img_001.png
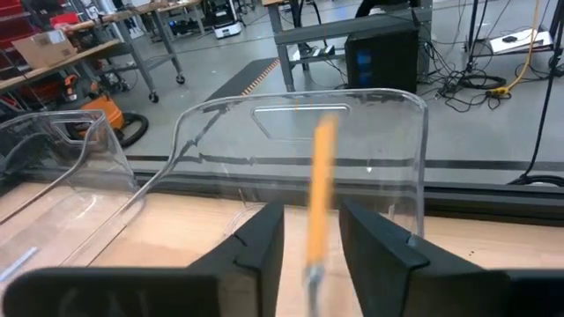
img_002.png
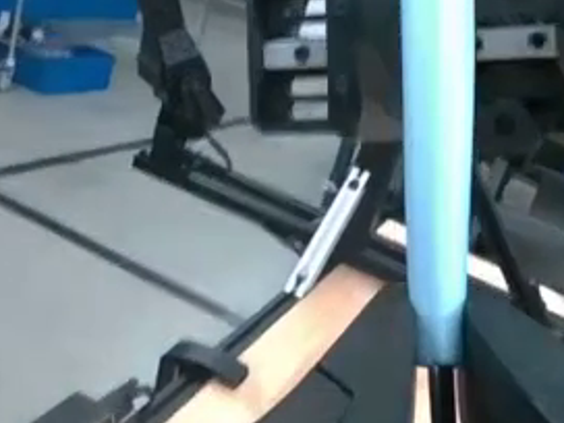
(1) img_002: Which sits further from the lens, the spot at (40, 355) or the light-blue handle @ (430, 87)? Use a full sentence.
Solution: Of the light-blue handle @ (430, 87) and the spot at (40, 355), the more distant from the viewpoint is the spot at (40, 355).
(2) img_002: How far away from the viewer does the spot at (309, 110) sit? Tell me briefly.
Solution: The spot at (309, 110) is at a depth of 0.25 m.
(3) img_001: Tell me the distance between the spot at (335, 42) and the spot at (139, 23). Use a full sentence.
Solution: The spot at (335, 42) and the spot at (139, 23) are 3.62 m apart.
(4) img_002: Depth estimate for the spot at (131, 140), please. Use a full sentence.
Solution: The spot at (131, 140) appears at a camera distance of 3.34 m.
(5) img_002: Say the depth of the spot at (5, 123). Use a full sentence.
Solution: From where the picture was taken, the spot at (5, 123) is about 3.10 m away.
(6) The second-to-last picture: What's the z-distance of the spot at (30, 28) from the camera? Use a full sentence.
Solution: Along the camera's viewing axis, the spot at (30, 28) is 3.39 m out.
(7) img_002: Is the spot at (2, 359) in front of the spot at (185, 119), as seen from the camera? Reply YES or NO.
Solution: NO.
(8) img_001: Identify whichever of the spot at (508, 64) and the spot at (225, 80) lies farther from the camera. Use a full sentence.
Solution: Between the spot at (508, 64) and the spot at (225, 80), the object deeper in the scene is the spot at (225, 80).
